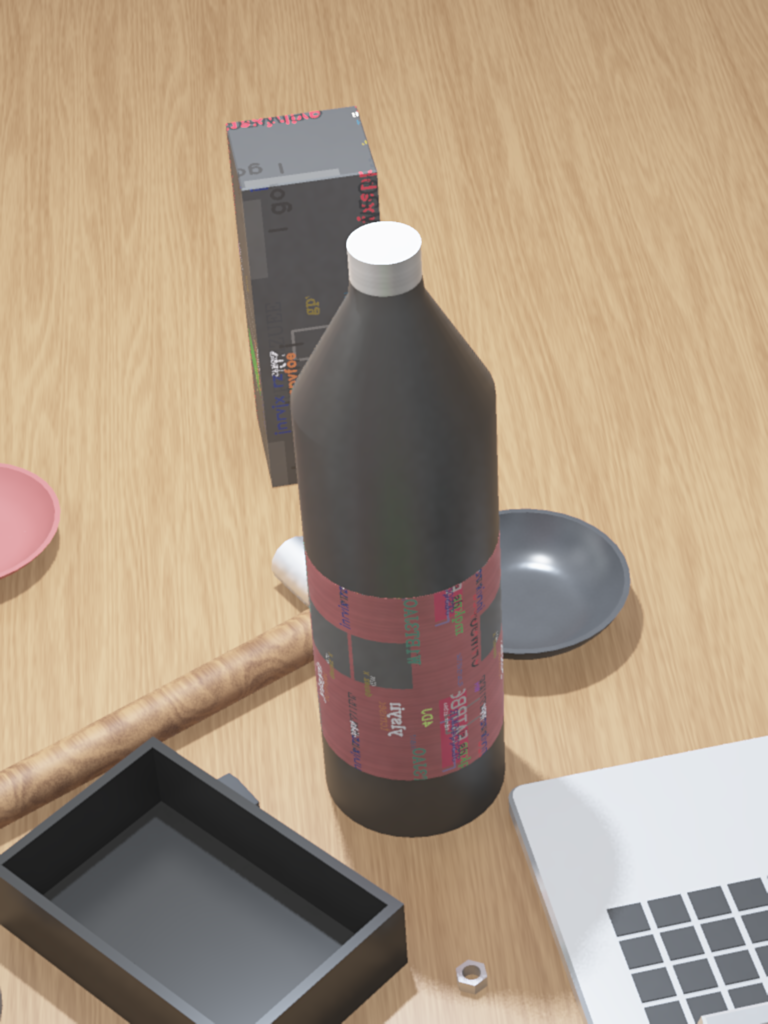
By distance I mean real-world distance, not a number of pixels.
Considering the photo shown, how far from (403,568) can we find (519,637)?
0.219 meters

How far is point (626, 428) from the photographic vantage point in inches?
54.49

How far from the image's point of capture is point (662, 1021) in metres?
1.056

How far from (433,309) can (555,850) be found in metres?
0.278

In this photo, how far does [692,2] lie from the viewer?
1745 millimetres

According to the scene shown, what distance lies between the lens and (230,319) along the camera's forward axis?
1482mm

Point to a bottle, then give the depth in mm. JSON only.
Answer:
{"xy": [402, 549], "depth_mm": 1040}

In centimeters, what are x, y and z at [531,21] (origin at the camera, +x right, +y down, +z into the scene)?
(10.5, -34.9, 173.5)

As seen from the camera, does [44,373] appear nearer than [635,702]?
No

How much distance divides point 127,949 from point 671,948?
24.6 cm

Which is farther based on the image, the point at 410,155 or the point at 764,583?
the point at 410,155

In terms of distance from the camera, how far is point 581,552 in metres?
1.284

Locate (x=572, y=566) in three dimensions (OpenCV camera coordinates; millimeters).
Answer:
(99, 29, 1285)

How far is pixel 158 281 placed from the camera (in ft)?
4.974

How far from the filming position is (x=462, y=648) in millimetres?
1089

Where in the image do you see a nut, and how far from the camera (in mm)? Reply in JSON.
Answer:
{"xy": [471, 970], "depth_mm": 1094}

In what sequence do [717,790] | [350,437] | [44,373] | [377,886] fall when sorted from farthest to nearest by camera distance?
1. [44,373]
2. [717,790]
3. [377,886]
4. [350,437]

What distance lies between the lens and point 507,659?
1.248 meters

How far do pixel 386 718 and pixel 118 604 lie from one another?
0.238m
